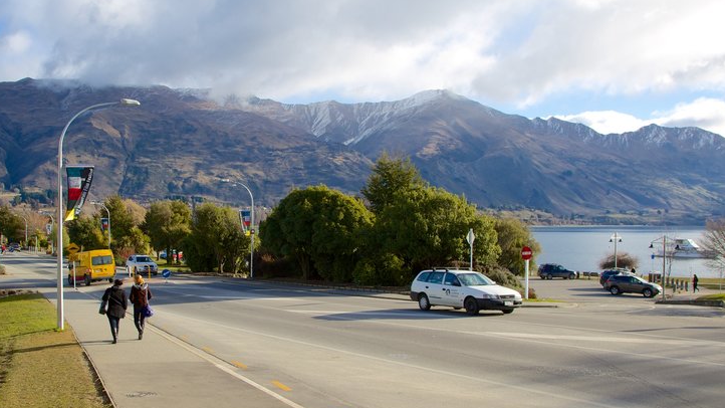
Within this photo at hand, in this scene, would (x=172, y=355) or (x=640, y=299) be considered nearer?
(x=172, y=355)

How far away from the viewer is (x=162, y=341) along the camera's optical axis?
15.3 metres

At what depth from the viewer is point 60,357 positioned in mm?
12497

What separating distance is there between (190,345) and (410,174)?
37.0m

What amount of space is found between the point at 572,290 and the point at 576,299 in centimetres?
1180

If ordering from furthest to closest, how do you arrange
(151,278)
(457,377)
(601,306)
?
1. (151,278)
2. (601,306)
3. (457,377)

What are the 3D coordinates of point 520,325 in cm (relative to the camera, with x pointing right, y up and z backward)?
(499, -386, -2079)

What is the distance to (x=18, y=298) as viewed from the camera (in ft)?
102

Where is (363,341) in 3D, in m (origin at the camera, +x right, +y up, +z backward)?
(0.00, -3.63, -16.93)

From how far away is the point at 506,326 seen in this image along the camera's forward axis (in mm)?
20336

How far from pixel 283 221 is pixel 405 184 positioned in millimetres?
10577

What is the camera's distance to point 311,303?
2942 centimetres

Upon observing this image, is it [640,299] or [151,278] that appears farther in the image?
[151,278]

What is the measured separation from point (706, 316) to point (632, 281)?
21334 mm

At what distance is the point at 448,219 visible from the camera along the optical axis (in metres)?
36.5

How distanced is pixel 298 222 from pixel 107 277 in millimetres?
15833

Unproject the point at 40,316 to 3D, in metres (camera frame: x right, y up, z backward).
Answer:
(-11.11, -3.88, -21.25)

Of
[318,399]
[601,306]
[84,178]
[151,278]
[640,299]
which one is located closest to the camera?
[318,399]

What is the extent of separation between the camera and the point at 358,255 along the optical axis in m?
43.3

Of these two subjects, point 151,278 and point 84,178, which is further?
point 151,278

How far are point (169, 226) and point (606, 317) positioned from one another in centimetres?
5897

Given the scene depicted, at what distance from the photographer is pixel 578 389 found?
1107 centimetres

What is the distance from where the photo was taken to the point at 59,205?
17639 mm
